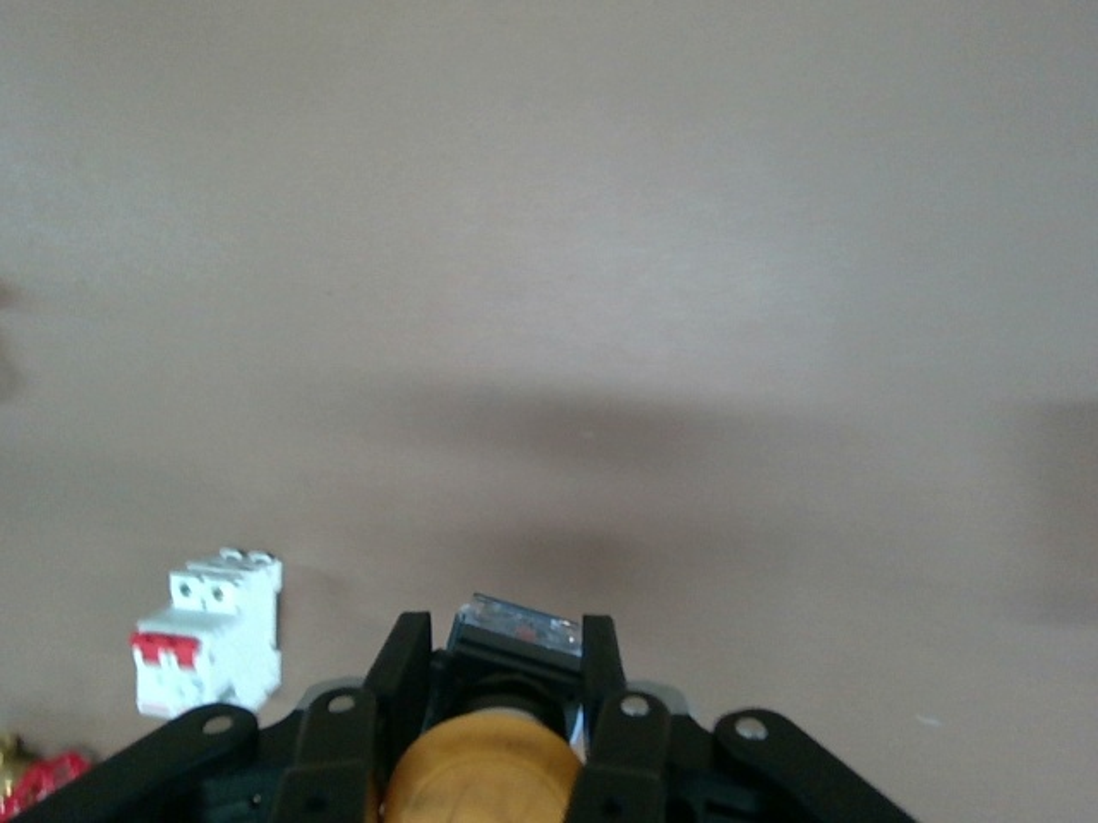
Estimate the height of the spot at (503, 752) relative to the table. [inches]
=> 8.9 inches.
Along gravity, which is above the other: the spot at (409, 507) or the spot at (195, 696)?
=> The spot at (195, 696).
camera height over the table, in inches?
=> 13.2 inches.
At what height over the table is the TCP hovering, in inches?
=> 7.1 inches.
